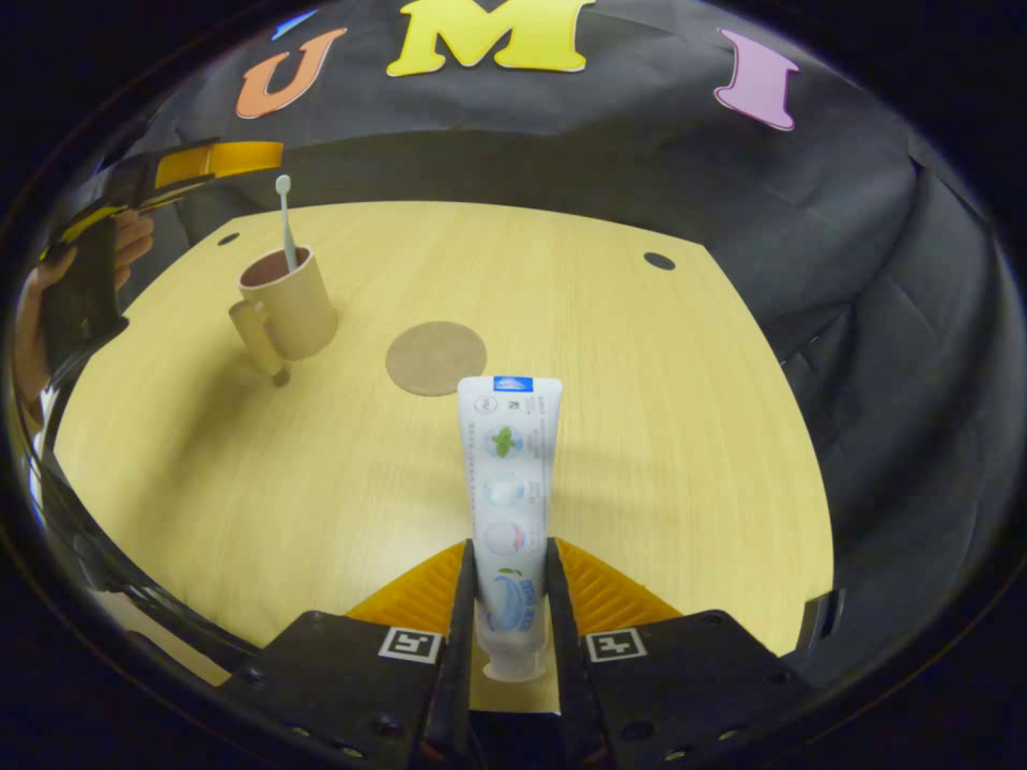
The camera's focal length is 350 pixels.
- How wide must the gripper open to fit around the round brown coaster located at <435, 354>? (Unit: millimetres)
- About 94 mm, judging by the image.
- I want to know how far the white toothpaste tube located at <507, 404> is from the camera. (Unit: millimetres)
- About 119 mm.
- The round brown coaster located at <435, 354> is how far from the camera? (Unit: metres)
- 0.311 m from the camera.
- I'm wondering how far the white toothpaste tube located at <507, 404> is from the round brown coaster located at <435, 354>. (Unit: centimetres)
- My estimate is 21.0 cm.
